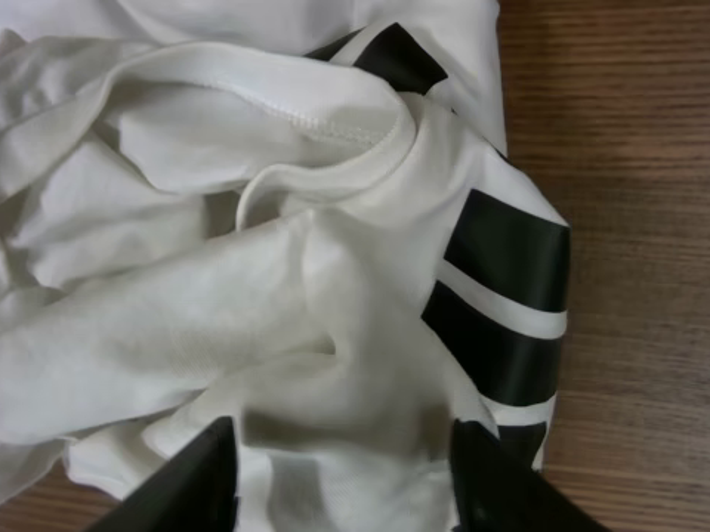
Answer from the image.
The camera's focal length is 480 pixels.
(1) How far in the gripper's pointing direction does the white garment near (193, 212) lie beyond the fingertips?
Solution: Approximately 5.8 cm.
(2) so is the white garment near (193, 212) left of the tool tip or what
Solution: Yes
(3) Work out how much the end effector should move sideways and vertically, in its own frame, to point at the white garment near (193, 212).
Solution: 4.6 cm left, then 2.8 cm up.
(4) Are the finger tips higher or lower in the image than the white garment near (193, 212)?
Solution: Lower.
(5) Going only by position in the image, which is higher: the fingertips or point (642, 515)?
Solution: The fingertips.
